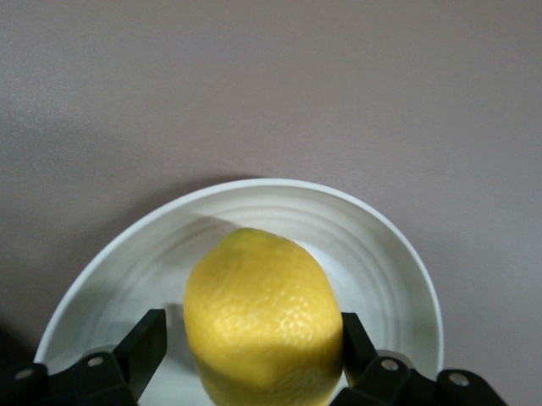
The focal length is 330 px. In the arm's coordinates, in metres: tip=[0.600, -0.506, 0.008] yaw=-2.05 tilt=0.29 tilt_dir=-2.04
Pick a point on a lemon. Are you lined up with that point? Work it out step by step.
Lemon: pixel (263, 318)
Where the gripper would land: (253, 330)
Error right in the picture: about -0.007 m (as if seen from straight overhead; perspective puts the point's pixel right of the landing spot)
Error up in the picture: about 0.028 m
Picture right, in the arm's axes = (cos(yaw), sin(yaw)) = (cos(-2.05), sin(-2.05)) = (-0.461, -0.887)
Picture up, in the arm's axes = (-sin(yaw), cos(yaw)) = (0.887, -0.461)
Move = error right * picture right + error up * picture up = -0.007 * (-0.461, -0.887) + 0.028 * (0.887, -0.461) = (0.028, -0.007) m
Goal = tip + move = (0.600, -0.506) + (0.028, -0.007) = (0.628, -0.513) m
Length of the move = sqrt(0.028^2 + (-0.007)^2) = 0.029 m
Lined up (within 0.02 m)? 0.029 >= 0.02, so no
